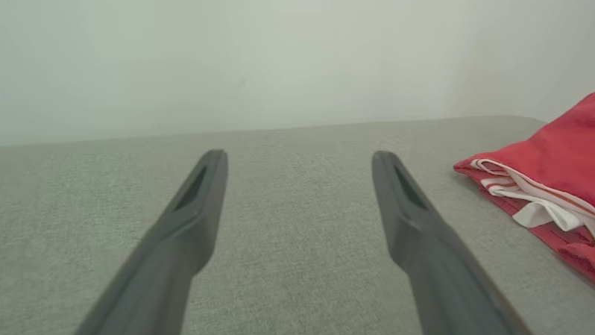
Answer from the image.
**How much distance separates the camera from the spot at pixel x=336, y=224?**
0.256 meters

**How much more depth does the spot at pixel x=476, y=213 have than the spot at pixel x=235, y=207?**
0.046 meters

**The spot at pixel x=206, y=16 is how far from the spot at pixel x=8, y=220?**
0.349 meters

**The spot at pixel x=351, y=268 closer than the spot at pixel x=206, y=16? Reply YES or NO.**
YES

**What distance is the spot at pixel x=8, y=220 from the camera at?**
0.211 meters

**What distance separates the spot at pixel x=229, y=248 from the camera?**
0.220 meters

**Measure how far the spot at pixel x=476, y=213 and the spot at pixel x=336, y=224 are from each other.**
0.128 meters

